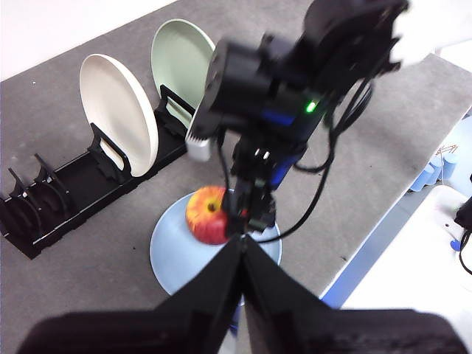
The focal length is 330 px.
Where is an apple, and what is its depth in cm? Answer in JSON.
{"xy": [208, 215], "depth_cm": 50.4}
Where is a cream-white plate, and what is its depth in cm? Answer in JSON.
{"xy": [119, 110], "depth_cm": 56.9}
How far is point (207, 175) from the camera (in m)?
0.613
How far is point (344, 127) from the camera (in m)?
0.381
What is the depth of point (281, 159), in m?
0.343
